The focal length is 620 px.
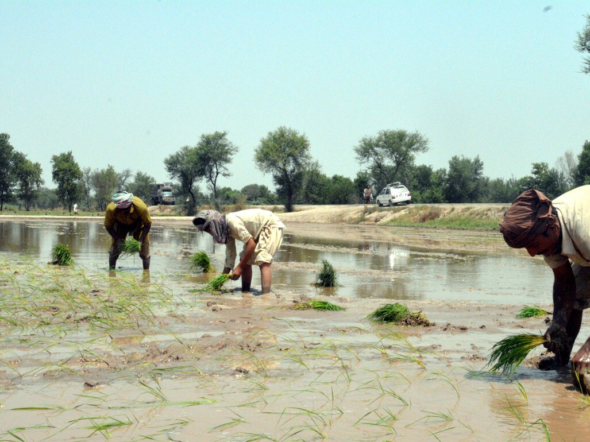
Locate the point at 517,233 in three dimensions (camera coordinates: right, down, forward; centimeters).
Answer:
(148, 8, 405)

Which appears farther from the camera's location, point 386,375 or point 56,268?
point 56,268

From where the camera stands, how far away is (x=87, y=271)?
10.9m

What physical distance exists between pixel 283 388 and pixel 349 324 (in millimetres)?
2432

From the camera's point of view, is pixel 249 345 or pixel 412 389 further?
pixel 249 345

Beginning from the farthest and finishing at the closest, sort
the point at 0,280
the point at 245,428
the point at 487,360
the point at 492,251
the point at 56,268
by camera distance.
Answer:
the point at 492,251 > the point at 56,268 > the point at 0,280 > the point at 487,360 > the point at 245,428

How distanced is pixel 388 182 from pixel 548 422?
58.9m

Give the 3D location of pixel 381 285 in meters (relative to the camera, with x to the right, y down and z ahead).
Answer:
(1.43, 1.07, 10.21)

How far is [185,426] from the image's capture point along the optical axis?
3480 mm

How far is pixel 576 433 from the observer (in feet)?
11.1

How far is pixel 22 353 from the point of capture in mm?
5067

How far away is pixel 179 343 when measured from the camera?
5.46 meters

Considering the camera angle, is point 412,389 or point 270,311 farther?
point 270,311

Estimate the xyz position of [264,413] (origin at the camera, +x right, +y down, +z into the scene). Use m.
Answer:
(-0.18, 1.14, 3.70)

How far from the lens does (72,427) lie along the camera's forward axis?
3.44 metres

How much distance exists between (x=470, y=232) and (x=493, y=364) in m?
24.2

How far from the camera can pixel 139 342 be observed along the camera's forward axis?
5523 mm

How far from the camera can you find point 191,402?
3792mm

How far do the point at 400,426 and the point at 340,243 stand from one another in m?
18.6

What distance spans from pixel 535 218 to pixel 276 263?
33.0 feet

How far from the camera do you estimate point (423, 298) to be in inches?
343

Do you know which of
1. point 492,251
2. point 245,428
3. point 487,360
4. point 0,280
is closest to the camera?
point 245,428

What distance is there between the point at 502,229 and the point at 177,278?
7.44m
